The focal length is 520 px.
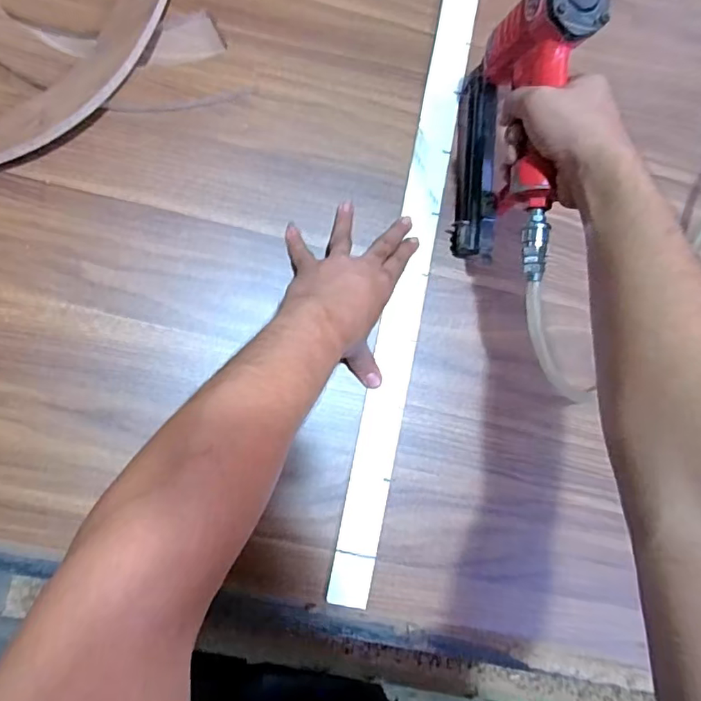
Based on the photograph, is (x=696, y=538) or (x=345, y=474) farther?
(x=345, y=474)

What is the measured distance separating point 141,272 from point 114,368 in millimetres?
103

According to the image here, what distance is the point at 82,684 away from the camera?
0.19 m

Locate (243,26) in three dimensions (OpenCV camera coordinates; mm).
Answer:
(-121, -365, 572)

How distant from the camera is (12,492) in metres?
0.49

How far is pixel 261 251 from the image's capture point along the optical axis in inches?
21.82

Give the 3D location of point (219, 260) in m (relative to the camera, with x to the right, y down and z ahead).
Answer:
(-0.139, -0.095, 0.543)

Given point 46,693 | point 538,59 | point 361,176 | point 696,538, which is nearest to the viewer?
point 46,693

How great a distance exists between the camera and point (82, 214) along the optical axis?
1.713 feet

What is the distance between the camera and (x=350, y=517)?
1.773 ft

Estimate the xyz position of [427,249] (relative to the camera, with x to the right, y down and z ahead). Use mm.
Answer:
(83, -111, 579)

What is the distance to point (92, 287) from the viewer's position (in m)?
0.52

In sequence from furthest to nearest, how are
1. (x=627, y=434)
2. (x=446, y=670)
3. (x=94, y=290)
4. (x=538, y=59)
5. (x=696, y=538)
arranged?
1. (x=446, y=670)
2. (x=94, y=290)
3. (x=538, y=59)
4. (x=627, y=434)
5. (x=696, y=538)

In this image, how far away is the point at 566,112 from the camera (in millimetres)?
406

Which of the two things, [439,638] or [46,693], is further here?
[439,638]

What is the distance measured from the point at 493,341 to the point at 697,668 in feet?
1.20

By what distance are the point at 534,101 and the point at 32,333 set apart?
50.7 cm

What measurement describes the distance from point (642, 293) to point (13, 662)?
385 mm

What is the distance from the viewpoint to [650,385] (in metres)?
0.34

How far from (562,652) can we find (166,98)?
0.72 meters

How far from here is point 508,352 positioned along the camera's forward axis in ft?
1.93

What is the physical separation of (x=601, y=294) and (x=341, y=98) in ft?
1.21

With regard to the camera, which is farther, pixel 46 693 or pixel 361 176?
pixel 361 176
